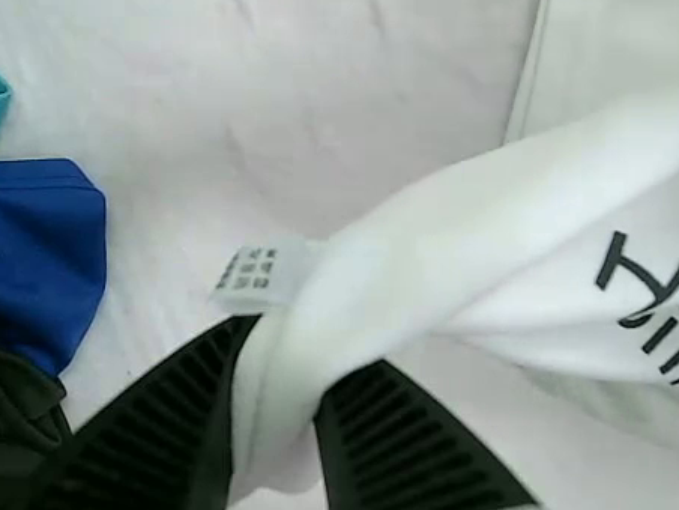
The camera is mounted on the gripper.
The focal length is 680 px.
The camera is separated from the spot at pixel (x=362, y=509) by 0.088 meters.
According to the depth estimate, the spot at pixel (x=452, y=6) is 0.200 meters from the camera.
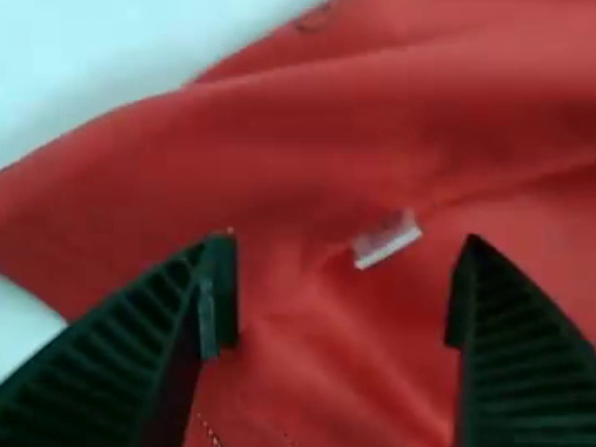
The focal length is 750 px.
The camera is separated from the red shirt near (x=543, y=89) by 0.161 meters.
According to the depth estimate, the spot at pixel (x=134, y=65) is 0.182 meters from the camera.
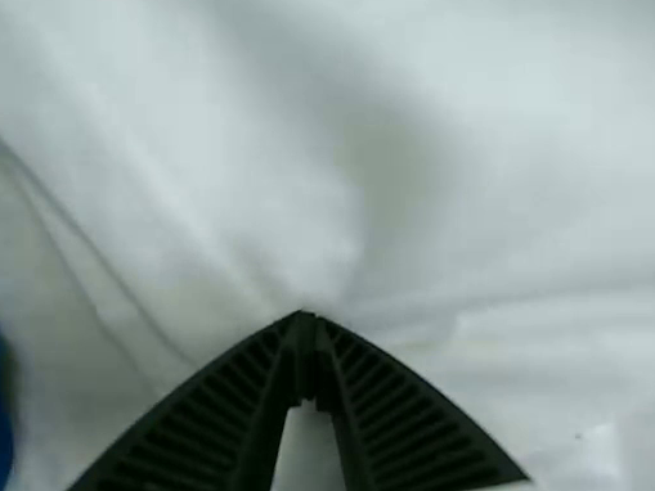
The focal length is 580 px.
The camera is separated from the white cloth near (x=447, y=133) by 0.107 meters.
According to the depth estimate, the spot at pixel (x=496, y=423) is 0.124 meters from the camera.
